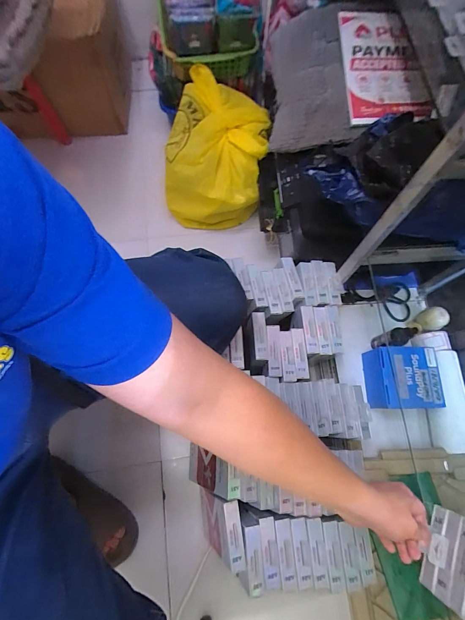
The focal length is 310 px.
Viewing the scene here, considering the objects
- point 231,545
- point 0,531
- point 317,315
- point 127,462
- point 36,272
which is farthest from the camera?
point 127,462

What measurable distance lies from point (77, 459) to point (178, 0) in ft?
3.92

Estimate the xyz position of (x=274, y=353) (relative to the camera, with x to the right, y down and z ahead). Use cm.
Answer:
(8.5, 8.8, 62.0)

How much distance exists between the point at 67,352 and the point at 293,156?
678 mm

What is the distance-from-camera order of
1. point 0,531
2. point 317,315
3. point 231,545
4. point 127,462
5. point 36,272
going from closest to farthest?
point 36,272 < point 0,531 < point 231,545 < point 317,315 < point 127,462

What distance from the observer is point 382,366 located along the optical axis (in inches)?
26.24

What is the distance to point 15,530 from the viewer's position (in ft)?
1.19

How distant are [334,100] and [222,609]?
1.12 meters

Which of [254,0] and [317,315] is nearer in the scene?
[317,315]

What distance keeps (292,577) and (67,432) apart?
0.53m

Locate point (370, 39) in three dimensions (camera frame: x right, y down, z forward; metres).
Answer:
(0.327, -0.637, 0.732)

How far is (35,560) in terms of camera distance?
35.2 centimetres

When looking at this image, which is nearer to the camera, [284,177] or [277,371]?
[277,371]

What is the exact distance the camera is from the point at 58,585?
13.44 inches

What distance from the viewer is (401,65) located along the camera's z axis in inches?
27.23

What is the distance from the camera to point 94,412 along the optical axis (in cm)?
70.4

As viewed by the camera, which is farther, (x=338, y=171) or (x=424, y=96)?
(x=424, y=96)

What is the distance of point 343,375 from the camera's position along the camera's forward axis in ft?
2.44

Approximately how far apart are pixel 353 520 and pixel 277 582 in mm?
226

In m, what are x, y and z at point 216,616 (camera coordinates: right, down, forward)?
(-0.034, 0.649, 0.656)

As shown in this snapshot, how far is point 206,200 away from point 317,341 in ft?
1.52

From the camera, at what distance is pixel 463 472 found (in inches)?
23.73

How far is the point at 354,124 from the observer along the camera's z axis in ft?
2.14
